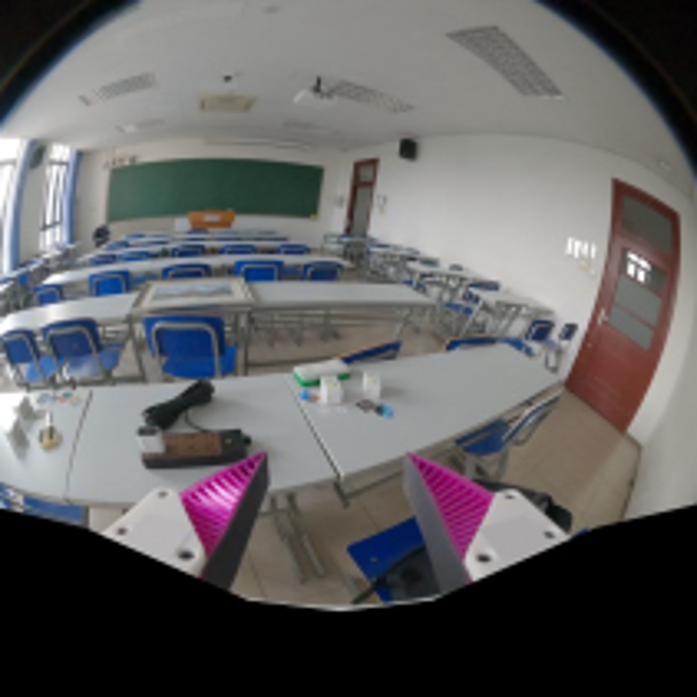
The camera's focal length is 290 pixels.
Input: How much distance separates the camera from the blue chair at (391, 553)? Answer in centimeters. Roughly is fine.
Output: Depth: 69 centimeters.
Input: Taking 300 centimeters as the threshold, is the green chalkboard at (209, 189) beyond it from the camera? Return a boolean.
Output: True
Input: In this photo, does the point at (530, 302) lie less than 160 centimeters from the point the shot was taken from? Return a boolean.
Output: False
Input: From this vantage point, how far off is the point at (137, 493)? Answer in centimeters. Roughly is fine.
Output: The camera is 37 centimeters from the point at (137, 493).
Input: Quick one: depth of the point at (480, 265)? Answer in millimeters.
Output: Maybe 3852 millimeters.
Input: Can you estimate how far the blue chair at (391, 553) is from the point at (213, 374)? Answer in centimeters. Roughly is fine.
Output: That's roughly 113 centimeters.
